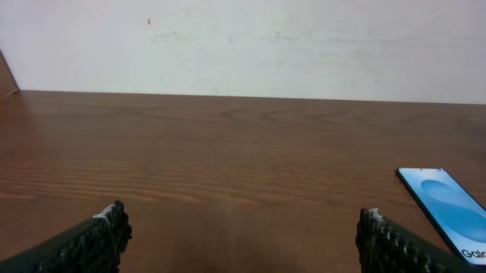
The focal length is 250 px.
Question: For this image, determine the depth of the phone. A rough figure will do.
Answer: 31 centimeters

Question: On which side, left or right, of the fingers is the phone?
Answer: right

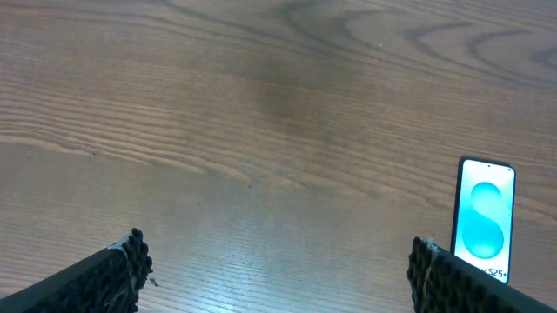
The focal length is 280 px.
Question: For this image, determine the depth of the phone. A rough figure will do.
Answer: 38 centimeters

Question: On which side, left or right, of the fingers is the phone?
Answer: right

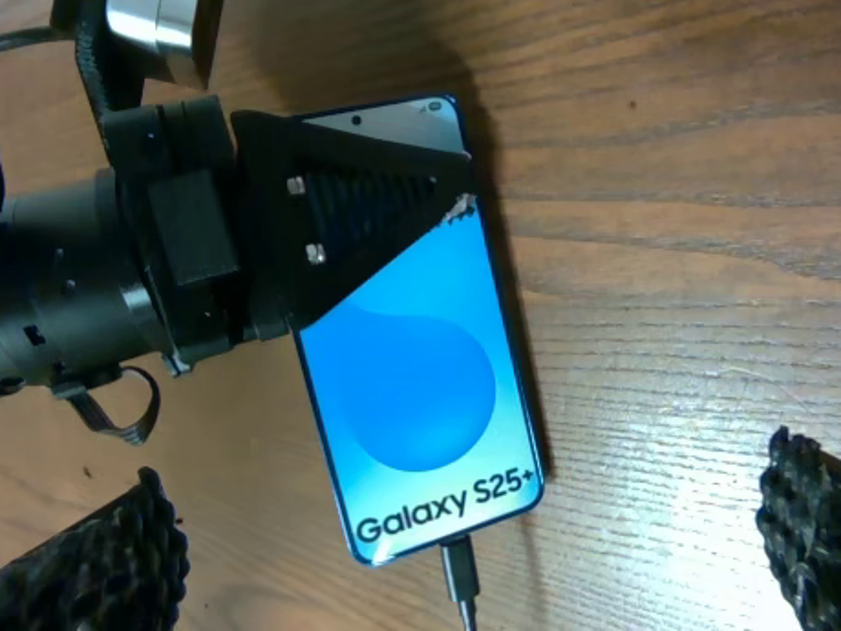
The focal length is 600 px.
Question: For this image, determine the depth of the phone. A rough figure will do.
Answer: 21 centimeters

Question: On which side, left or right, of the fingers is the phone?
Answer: left

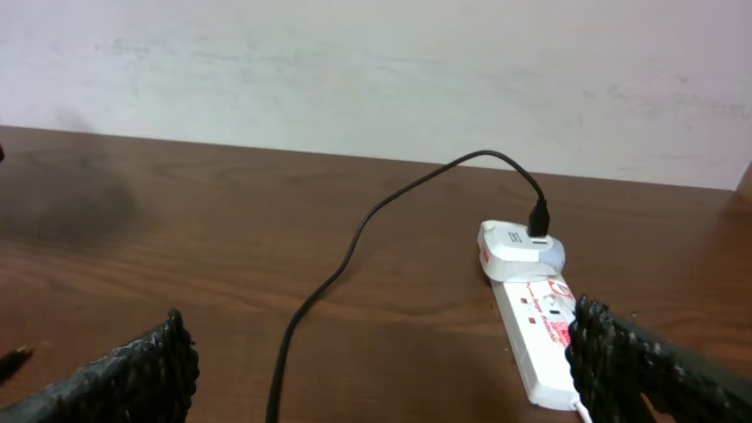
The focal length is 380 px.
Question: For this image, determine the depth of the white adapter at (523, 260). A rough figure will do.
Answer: 33 centimeters

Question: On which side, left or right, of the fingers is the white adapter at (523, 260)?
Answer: right

